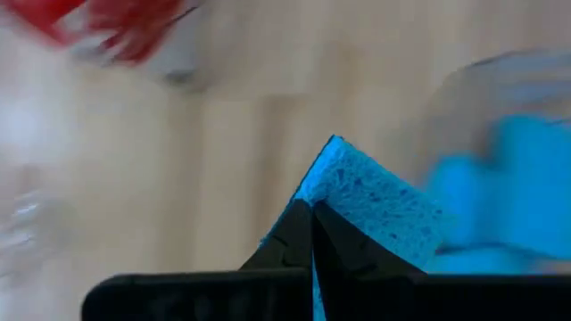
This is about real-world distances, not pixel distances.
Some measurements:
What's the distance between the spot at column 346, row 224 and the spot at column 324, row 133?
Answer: 16.2 cm
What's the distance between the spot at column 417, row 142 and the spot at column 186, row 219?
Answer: 20.2 cm
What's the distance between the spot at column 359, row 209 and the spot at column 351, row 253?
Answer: 4.2 cm
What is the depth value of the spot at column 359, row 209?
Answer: Approximately 10.6 cm.
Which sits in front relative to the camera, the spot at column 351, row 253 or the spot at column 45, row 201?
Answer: Should be the spot at column 351, row 253.
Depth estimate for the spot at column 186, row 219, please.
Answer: It's 23.7 cm away.
